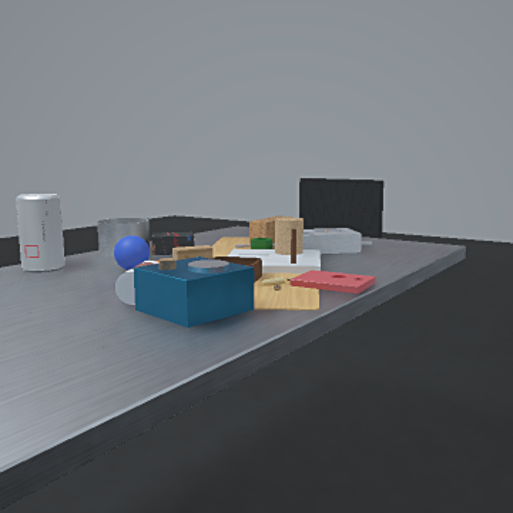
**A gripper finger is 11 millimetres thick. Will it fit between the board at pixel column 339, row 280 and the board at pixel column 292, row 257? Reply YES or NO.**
YES

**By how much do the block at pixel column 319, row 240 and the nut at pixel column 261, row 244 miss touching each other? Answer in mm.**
24 millimetres

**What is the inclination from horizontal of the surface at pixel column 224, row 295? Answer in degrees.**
90°

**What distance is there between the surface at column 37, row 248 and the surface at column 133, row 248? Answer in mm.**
151 millimetres

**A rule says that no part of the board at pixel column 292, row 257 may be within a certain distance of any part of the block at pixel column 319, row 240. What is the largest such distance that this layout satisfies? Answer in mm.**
9 millimetres

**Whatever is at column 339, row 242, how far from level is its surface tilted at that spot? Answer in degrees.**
90°

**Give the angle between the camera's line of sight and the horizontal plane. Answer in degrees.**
10°

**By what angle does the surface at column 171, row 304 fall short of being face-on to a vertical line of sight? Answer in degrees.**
90°

